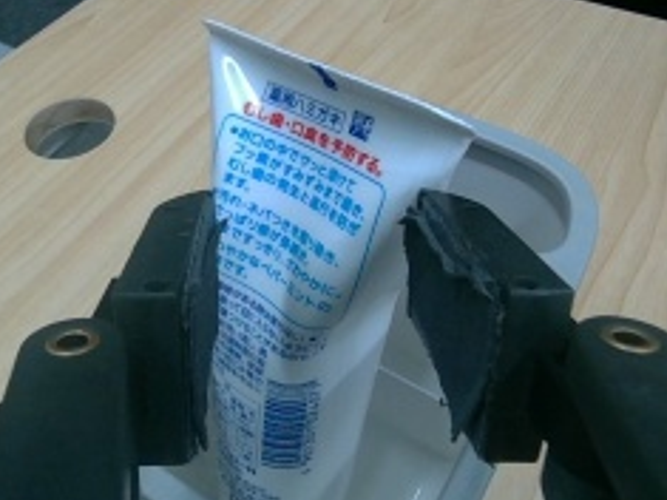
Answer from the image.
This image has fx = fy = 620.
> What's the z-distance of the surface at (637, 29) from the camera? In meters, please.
0.388
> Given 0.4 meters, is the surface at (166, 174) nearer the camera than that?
yes
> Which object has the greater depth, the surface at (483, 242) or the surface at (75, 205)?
surface at (75, 205)
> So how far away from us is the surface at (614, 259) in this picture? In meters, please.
0.278
